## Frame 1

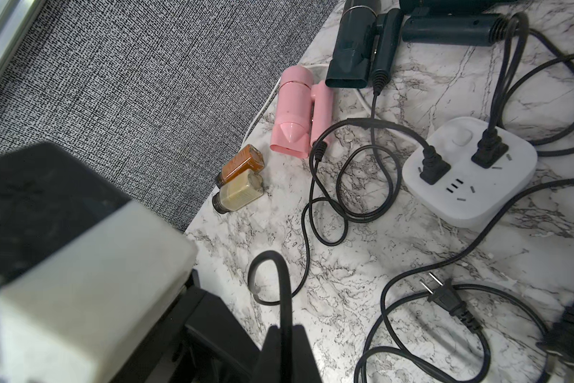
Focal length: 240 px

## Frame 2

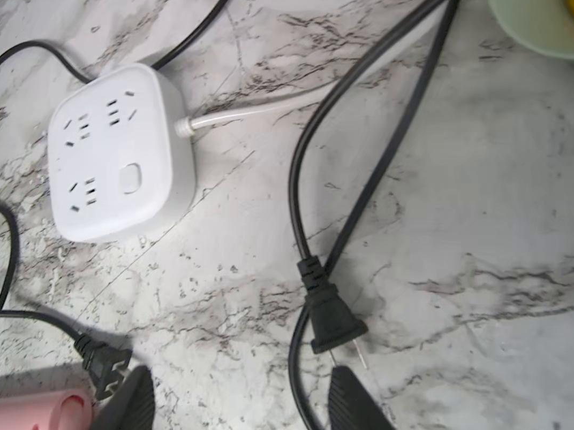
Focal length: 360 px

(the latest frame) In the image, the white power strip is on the left.
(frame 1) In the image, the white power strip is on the right.
